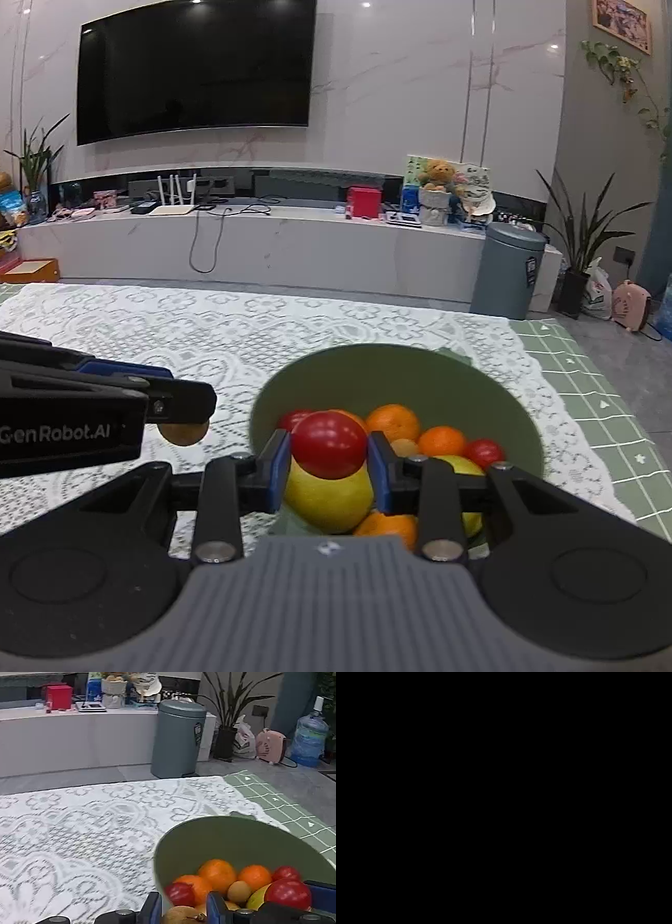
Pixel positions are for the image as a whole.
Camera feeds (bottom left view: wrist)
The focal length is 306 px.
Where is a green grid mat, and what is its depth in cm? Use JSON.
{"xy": [288, 807], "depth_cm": 60.7}
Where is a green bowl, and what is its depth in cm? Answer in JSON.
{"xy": [268, 836], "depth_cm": 35.8}
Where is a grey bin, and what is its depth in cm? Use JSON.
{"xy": [178, 739], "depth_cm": 149.1}
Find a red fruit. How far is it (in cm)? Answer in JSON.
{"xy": [288, 893], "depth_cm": 17.7}
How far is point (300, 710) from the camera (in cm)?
241.0
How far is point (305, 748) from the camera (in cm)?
224.6
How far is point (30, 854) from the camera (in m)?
0.36
